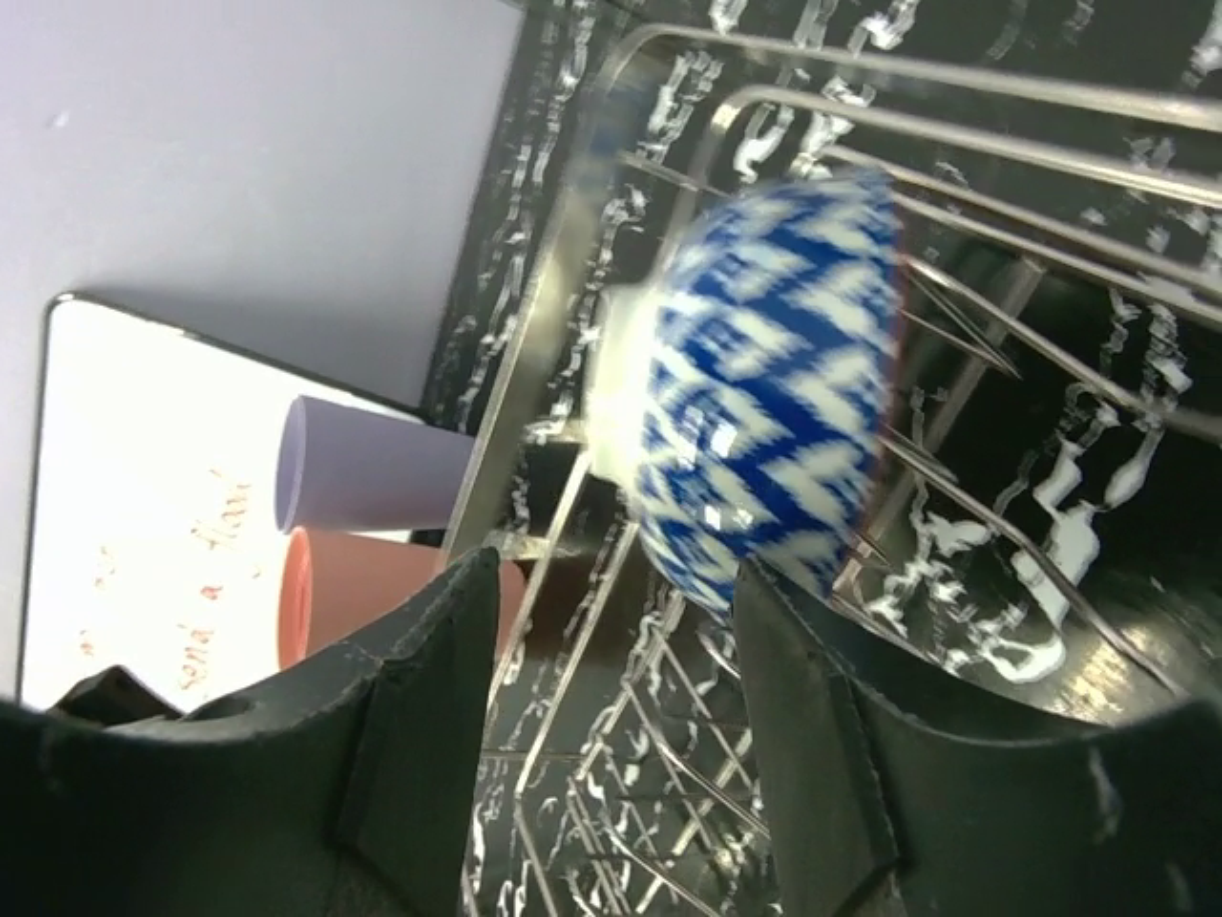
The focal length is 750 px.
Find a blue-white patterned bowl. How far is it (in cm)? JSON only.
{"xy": [739, 386], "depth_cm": 12.3}
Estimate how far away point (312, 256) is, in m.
0.58
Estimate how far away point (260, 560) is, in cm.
58.8
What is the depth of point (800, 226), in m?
0.12
